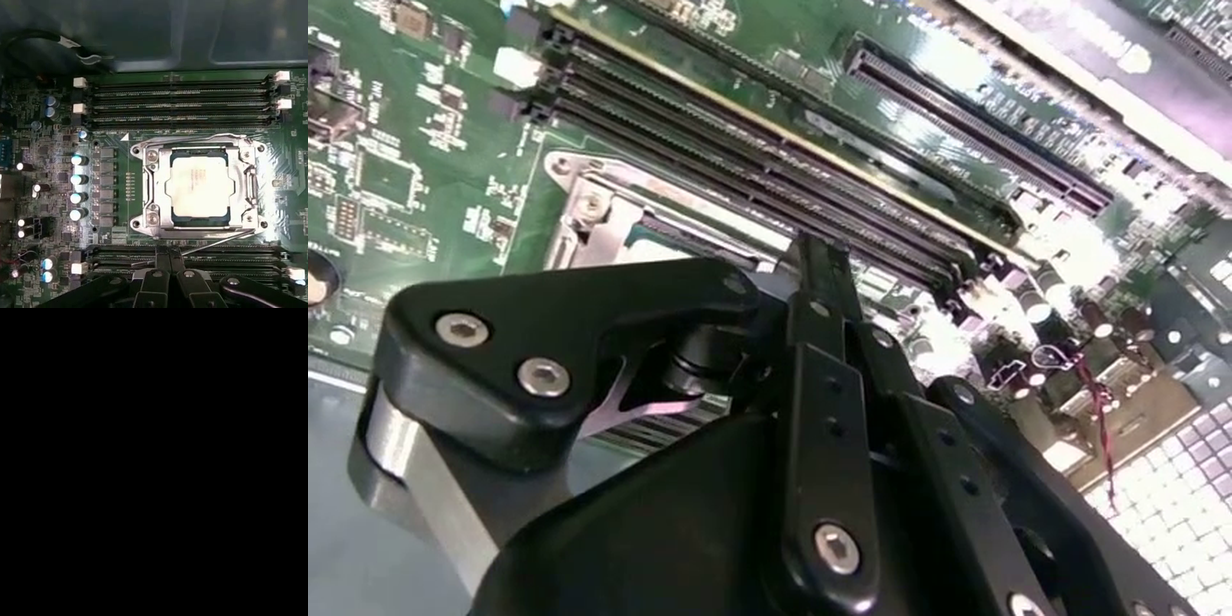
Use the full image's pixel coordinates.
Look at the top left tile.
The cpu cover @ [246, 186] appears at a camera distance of 18.3 cm.
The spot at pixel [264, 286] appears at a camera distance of 10.2 cm.
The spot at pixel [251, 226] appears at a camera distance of 18.0 cm.
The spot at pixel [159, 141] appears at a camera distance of 19.4 cm.
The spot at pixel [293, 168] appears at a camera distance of 18.8 cm.
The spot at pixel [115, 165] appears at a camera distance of 19.7 cm.
